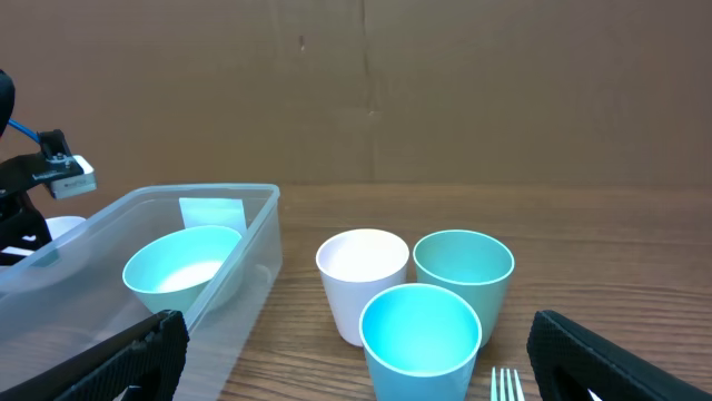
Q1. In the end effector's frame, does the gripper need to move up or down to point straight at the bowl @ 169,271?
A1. down

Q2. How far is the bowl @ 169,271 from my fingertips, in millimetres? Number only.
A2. 380

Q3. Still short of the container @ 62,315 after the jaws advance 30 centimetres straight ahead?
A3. nope

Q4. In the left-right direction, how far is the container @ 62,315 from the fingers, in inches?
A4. 10.4 to the left

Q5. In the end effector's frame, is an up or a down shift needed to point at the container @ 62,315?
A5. down

